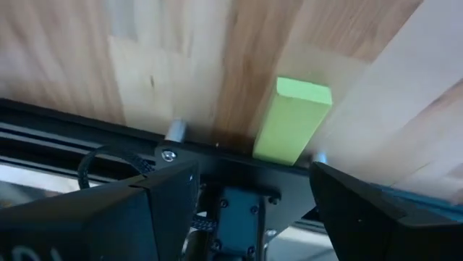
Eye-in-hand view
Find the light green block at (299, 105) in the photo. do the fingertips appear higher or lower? Lower.
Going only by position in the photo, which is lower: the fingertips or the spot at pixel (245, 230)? The spot at pixel (245, 230).
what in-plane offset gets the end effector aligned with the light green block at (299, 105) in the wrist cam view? 2.7 centimetres to the right / 2.5 centimetres up.
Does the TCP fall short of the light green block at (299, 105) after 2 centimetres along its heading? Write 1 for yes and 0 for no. 1
